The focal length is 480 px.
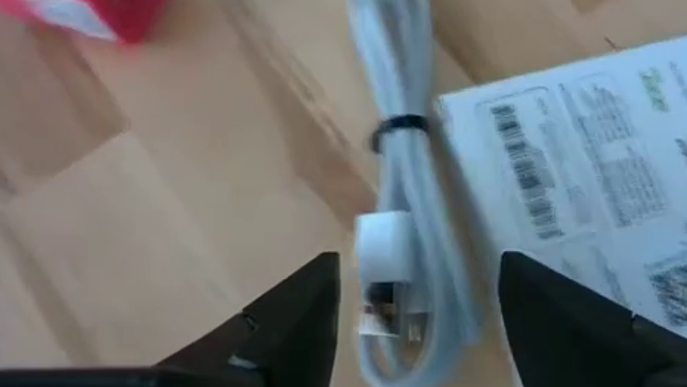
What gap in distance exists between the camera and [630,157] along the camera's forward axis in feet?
0.38

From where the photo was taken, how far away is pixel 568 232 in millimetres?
112

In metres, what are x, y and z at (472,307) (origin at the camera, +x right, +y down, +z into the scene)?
(0.031, 0.027, 0.111)

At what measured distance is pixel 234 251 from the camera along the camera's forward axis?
0.435ft

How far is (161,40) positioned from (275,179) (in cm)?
5.8

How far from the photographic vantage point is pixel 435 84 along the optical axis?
0.14 metres

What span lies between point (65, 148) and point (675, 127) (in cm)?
16.9

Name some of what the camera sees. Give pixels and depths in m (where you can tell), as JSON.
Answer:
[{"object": "white cable", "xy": [409, 206]}, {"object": "card", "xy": [678, 191], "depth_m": 0.114}]

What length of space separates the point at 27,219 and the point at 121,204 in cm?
2.6

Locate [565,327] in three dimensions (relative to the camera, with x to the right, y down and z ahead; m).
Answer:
(0.035, 0.021, 0.072)

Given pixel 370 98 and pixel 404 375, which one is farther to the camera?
pixel 370 98

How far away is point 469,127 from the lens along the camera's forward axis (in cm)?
11.9

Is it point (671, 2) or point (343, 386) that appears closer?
point (343, 386)

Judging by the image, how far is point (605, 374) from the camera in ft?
0.20

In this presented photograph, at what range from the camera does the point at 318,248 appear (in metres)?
0.13

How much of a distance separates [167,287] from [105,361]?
0.076ft

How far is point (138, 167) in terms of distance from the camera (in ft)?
0.46

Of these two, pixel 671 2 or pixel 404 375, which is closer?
pixel 404 375
